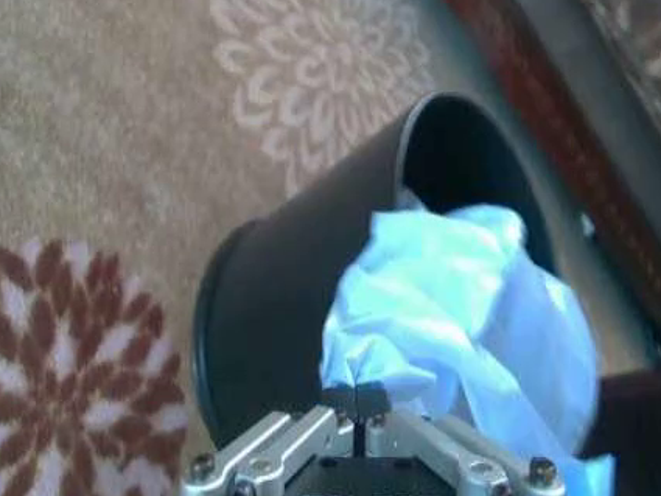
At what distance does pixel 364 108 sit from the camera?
722mm

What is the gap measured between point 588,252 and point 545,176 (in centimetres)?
19.2

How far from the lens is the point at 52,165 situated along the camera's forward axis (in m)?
0.43

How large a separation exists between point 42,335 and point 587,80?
81.5cm

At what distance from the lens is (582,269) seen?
3.524 ft

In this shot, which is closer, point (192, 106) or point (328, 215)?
point (328, 215)

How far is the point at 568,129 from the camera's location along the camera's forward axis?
873mm

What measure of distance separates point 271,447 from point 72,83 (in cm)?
41.0

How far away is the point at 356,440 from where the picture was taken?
17.3cm

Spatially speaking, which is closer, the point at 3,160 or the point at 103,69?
the point at 3,160

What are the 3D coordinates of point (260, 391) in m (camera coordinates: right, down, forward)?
(-0.057, 0.087, 0.414)

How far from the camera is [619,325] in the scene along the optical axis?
116.7cm

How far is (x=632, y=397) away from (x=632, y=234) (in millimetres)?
387

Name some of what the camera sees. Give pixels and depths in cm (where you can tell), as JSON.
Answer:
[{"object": "bag", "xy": [462, 321]}, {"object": "bin", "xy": [277, 303], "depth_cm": 39.4}]

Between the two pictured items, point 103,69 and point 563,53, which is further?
point 563,53

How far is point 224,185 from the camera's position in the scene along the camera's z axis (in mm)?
543

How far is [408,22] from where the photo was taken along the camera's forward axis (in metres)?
0.84

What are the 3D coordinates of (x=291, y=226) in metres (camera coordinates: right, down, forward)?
(-0.031, -0.014, 0.411)
